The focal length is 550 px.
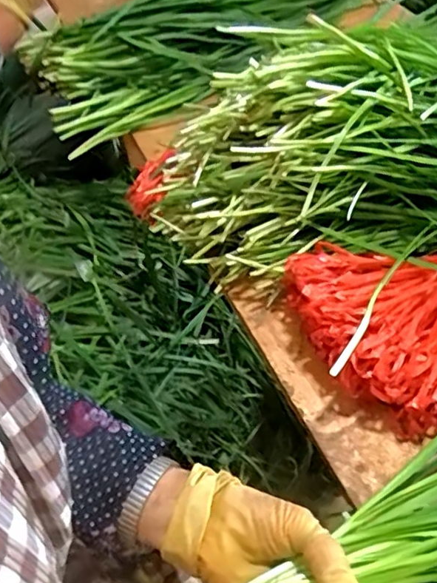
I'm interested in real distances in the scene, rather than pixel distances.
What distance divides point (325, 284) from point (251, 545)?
21.6cm

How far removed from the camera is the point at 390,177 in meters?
0.49

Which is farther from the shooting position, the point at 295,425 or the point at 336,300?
the point at 295,425

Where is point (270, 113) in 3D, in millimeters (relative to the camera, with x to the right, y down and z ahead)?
(45, -154, 487)

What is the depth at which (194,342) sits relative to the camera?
34.41 inches

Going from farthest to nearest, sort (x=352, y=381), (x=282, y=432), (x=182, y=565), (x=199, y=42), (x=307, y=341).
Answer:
(x=282, y=432)
(x=199, y=42)
(x=307, y=341)
(x=352, y=381)
(x=182, y=565)

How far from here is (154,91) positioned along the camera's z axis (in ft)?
2.43

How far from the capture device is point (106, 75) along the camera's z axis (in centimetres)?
73.8

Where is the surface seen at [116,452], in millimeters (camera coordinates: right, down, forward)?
(-70, 110, 372)

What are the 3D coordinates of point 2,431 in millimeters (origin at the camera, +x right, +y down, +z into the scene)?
(-103, 67, 260)

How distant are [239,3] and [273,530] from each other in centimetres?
71.3

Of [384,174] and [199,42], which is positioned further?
[199,42]

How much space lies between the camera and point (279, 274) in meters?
0.49

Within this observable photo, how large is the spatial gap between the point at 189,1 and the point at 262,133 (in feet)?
1.35

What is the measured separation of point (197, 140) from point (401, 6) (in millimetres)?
488

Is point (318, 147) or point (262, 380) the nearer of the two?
point (318, 147)

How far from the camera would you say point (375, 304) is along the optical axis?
44.3cm

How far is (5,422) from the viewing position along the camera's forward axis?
10.17 inches

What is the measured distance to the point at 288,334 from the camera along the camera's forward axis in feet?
1.60

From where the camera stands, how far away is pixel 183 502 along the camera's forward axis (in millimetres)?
336

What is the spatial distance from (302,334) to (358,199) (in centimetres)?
12.8

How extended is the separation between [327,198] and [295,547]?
0.29m

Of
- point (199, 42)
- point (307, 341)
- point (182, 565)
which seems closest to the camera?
point (182, 565)
